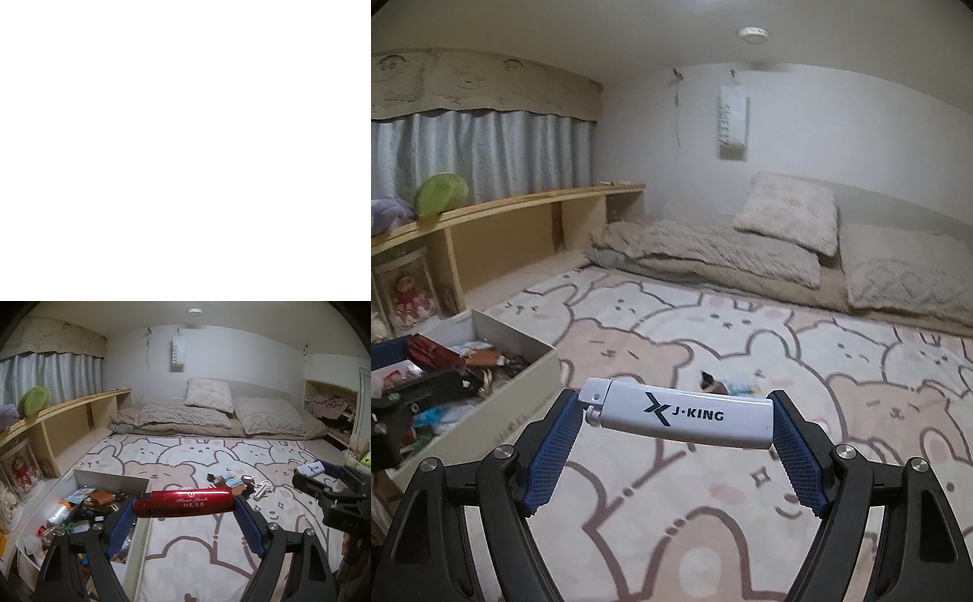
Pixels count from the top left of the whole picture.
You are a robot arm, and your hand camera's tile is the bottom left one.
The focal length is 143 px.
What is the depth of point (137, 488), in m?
0.356
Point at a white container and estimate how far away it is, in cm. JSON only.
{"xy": [109, 479], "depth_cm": 35.1}
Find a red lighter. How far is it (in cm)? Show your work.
Pixel: (183, 501)
Edges: (183, 489), (184, 516)
Size in pixels = sqrt((184 - 183)^2 + (516 - 489)^2) = 27 px
Actual size: about 2.1 cm
Distance from the camera = focal length * actual size / size in pixels = 143 * 2.1 / 27 = 11.1 cm
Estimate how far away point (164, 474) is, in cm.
57.9
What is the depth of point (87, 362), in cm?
77.5
